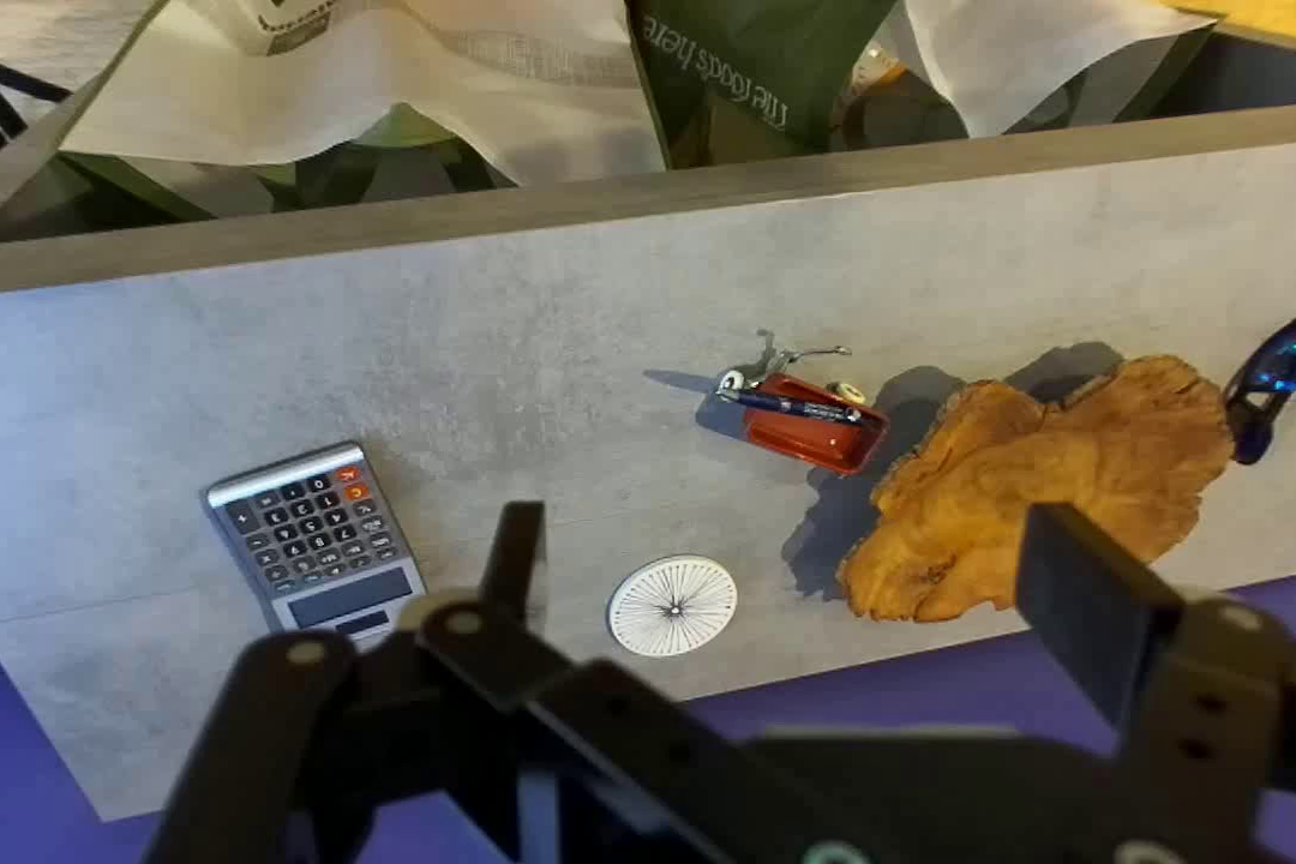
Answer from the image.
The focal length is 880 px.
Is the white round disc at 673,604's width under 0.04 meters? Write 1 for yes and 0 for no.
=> 0
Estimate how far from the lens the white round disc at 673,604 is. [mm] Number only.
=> 696
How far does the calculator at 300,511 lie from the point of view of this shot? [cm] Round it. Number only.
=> 57
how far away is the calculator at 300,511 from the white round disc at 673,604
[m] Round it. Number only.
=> 0.29
